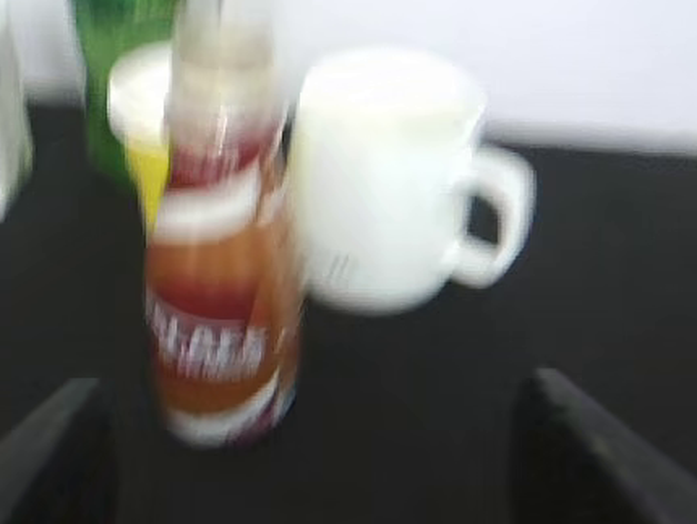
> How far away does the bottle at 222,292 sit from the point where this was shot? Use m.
0.220 m
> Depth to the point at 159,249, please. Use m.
0.220 m
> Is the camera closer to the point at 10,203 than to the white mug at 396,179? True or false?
false
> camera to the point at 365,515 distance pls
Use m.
0.249 m
